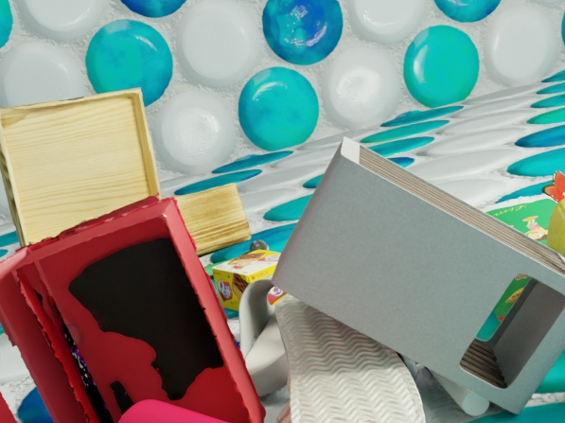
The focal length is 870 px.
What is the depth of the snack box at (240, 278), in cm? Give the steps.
Endpoints: (212, 279), (280, 253)
Physical span ~ 9.9 cm
Apparent span = sqrt((280 - 212)**2 + (279 - 253)**2) = 73 px
Depth = focal length * physical span / apparent span = 870 * 9.9 / 73 = 118.0 cm
